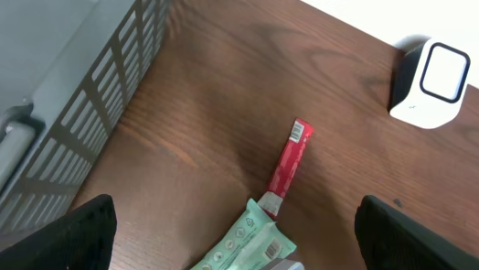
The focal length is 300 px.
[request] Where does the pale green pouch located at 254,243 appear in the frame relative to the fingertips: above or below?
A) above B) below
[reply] B) below
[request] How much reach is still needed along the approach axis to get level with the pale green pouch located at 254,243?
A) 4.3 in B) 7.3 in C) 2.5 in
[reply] B) 7.3 in
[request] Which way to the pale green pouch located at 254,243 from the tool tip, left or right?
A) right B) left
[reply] A) right
